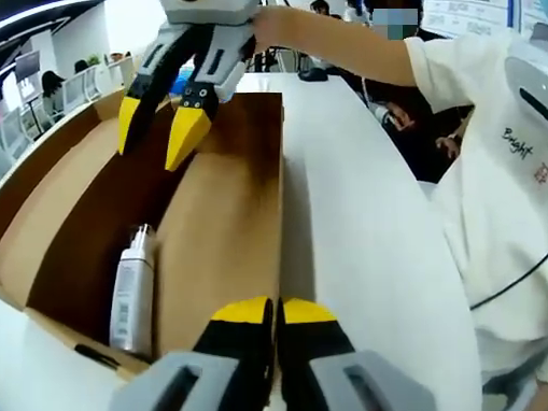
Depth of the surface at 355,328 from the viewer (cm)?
Approximately 15.6 cm
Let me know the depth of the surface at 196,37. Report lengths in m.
Approximately 0.154 m
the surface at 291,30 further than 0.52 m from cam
No
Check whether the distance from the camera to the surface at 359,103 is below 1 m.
Yes
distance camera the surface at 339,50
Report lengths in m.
Approximately 0.242 m
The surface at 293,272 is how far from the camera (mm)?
Approximately 195 mm
